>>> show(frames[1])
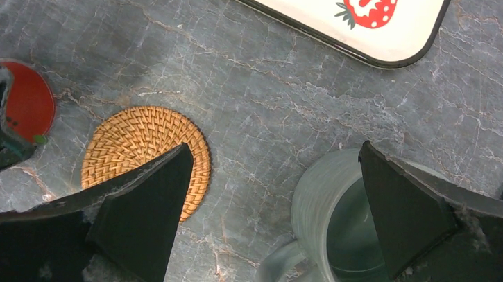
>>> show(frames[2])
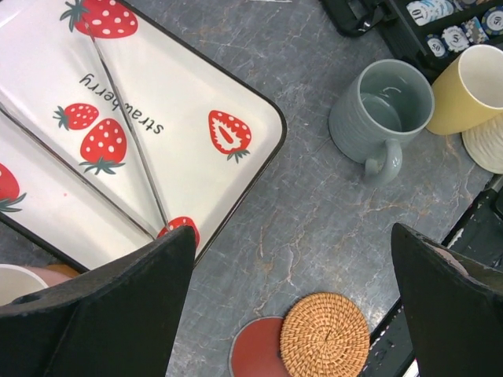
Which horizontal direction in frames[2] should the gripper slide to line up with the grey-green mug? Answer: right
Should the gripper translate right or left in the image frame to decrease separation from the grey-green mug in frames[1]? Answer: right
